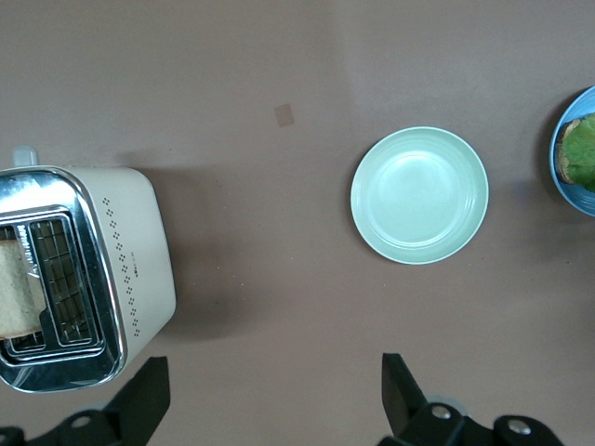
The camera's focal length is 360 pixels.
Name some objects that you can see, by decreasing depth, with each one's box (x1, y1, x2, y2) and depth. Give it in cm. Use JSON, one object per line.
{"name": "light green plate", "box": [350, 127, 489, 264], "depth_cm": 53.6}
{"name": "bread slice", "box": [555, 119, 581, 184], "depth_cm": 51.3}
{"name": "bread slice", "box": [0, 240, 46, 339], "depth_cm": 38.0}
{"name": "white toaster", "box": [0, 166, 176, 392], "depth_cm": 37.5}

